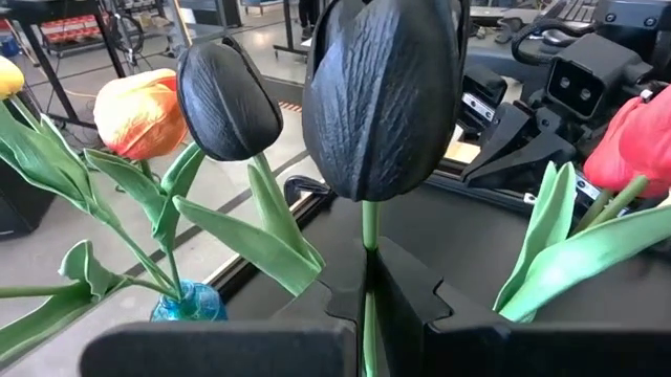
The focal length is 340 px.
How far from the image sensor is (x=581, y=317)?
37.3 centimetres

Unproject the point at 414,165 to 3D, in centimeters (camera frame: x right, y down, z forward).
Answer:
(1.8, -0.6, 8.0)

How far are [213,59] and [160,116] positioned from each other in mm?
40

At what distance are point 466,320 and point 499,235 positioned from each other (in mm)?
474

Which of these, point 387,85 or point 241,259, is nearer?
point 387,85

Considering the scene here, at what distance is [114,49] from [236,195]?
2.020m

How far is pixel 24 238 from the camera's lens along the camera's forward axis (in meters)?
1.755

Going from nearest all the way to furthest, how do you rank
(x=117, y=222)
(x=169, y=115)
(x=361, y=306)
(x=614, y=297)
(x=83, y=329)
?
1. (x=361, y=306)
2. (x=169, y=115)
3. (x=117, y=222)
4. (x=614, y=297)
5. (x=83, y=329)

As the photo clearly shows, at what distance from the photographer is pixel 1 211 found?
1665 mm

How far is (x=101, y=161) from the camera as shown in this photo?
149mm

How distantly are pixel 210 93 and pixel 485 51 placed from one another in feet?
2.642

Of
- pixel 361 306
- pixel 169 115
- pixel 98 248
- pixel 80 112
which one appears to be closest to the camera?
pixel 361 306

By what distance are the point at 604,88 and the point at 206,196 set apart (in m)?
2.065

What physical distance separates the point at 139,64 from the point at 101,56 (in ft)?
2.772

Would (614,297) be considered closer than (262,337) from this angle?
No

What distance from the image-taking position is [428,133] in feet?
0.250

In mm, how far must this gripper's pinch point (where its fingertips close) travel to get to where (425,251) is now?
375

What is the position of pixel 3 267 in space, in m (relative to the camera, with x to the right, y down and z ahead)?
(-1.576, 0.359, 1.583)

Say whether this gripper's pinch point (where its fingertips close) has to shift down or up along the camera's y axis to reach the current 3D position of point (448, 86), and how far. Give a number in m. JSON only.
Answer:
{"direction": "up", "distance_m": 0.042}

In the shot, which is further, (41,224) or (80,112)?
(80,112)

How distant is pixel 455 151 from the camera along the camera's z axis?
2.133ft

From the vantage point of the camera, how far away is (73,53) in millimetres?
4317

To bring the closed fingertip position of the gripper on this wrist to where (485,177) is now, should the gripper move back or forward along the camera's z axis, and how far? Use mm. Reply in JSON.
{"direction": "forward", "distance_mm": 159}

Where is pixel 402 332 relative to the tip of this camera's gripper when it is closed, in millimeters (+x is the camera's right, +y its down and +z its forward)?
(3, 11, -38)

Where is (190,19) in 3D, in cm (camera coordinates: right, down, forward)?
(-172.8, -200.9, 392.4)

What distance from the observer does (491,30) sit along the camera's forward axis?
33.90 inches

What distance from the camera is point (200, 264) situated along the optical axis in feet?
5.261
